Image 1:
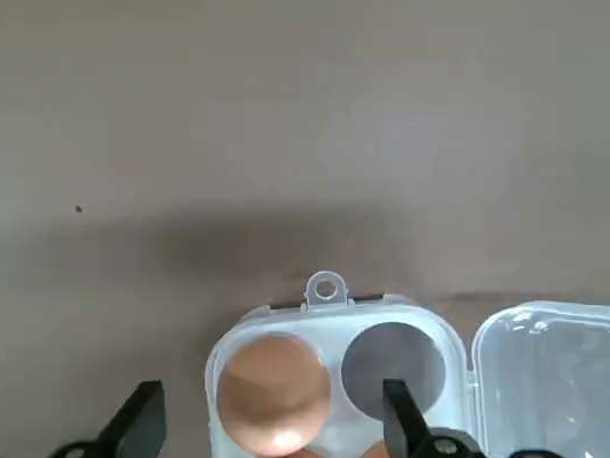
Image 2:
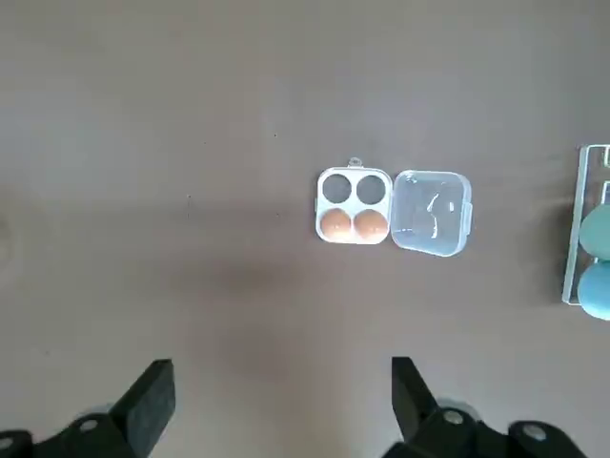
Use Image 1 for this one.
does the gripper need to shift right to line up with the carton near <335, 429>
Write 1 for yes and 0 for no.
1

